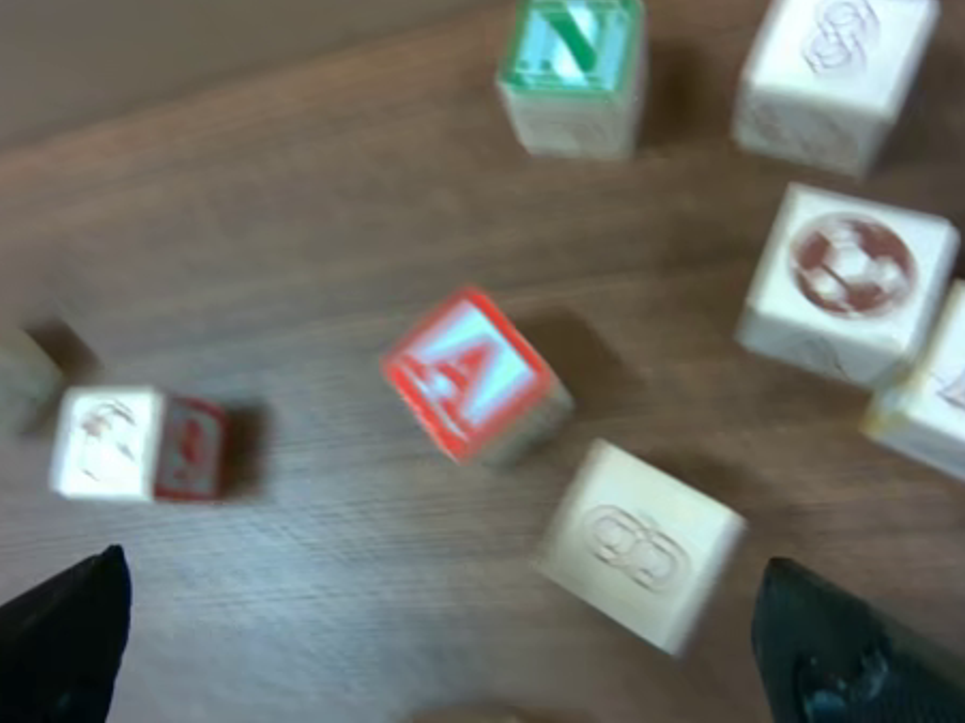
The circle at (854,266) lands on which side, right or left, if the image is flipped side-to-side?
left
If this photo were flipped top-to-bottom, on which side would the circle appear, left or right?
right
